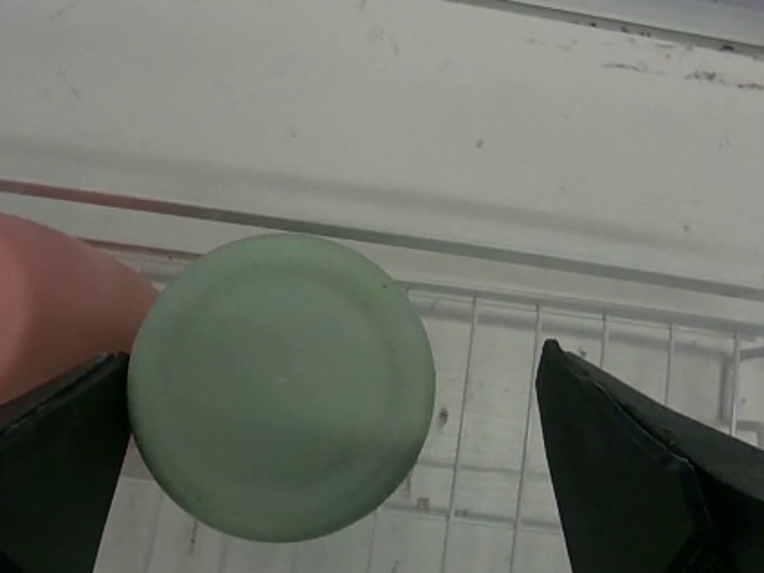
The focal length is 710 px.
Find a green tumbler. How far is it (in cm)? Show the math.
Position in the image: (281, 377)
Edge pixels: (281, 235), (281, 541)
Apparent size = 541 - 235 = 306 px
Real size ~ 5.9 cm
Distance = focal length * real size / apparent size = 710 * 5.9 / 306 = 13.7 cm
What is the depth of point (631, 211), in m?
0.332
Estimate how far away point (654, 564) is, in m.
0.087
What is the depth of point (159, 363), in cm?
13.5
